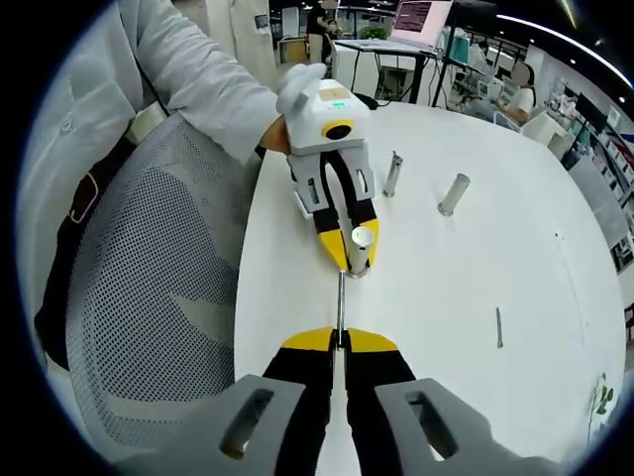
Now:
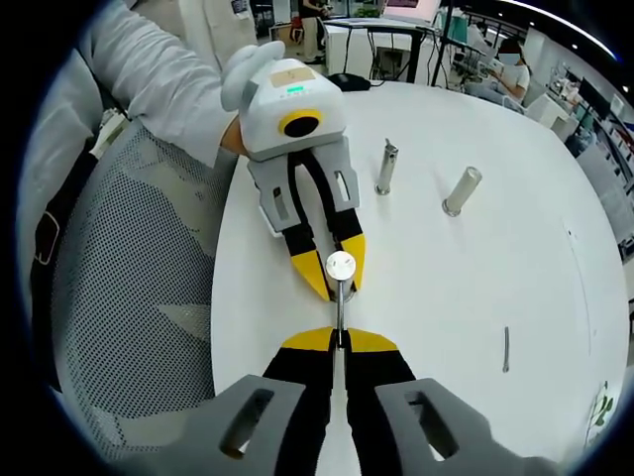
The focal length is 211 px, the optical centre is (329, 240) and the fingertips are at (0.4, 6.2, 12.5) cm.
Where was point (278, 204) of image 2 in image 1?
[311, 191]
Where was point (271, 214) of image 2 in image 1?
[305, 199]
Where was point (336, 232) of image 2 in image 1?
[354, 218]
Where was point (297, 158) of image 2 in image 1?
[327, 157]
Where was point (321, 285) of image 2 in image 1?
[342, 259]
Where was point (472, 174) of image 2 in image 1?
[461, 179]
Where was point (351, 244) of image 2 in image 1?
[368, 225]
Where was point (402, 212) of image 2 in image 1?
[403, 212]
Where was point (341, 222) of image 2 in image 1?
[359, 210]
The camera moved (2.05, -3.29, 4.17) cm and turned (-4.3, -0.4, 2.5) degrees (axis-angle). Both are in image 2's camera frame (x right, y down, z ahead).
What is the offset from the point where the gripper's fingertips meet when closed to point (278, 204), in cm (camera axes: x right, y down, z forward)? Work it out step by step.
Same point in image 1: (311, 191)
Lens distortion: small
Without the rotation = (311, 191) rotated by (4.3, 0.4, -2.5) degrees = (310, 175)
Shift in x = 310 - 278 = 32 px
Pixels from centre = 310 - 329 = -19 px
Depth = (focal length * move right - pixels from centre * move ahead) / shift = (211 * 2.05 - (-19) * 4.17) / 32 = (432.55 - (-79.23)) / 32 = 511.78 / 32 = 16.0 cm
Right of the camera ≈ -4.0 cm
Down from the camera ≈ -2.8 cm
From the fingertips = (right, down, depth) - fingertips = (-4.0, -2.8, 16.0) - (0.4, 6.2, 12.5) = (-4.4, -9.0, 3.5) cm
If I closed now, would that point be between the fingertips? no
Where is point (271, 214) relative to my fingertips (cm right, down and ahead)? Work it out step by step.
Same point in image 1: (305, 199)
Lens distortion: small
Without the rotation = (305, 199) rotated by (4.3, 0.4, -2.5) degrees = (304, 183)
Shift in x = 304 - 271 = 33 px
Pixels from centre = 304 - 329 = -25 px
Depth = (focal length * move right - pixels from centre * move ahead) / shift = (211 * 2.05 - (-25) * 4.17) / 33 = (432.55 - (-104.25)) / 33 = 536.8 / 33 = 16.3 cm
Right of the camera = (x - centre x) * depth / focal length = (271 - 329) * 16.3 / 211 = -4.5 cm
Down from the camera = (y - centre y) * depth / focal length = (214 - 240) * 16.3 / 211 = -2.0 cm
From the fingertips = (right, down, depth) - fingertips = (-4.5, -2.0, 16.3) - (0.4, 6.2, 12.5) = (-4.9, -8.2, 3.8) cm
If I closed now, would that point be between the fingertips? no
